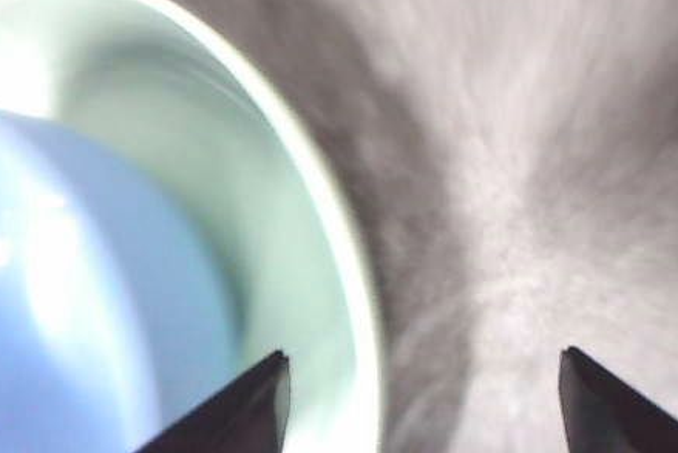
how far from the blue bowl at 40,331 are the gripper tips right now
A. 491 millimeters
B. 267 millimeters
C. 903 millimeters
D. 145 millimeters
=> D
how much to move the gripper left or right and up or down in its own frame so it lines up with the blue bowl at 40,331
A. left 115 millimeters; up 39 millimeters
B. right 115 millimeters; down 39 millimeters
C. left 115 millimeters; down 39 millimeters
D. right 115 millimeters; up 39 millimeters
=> C
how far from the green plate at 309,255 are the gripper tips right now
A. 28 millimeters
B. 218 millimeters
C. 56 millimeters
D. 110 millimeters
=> C
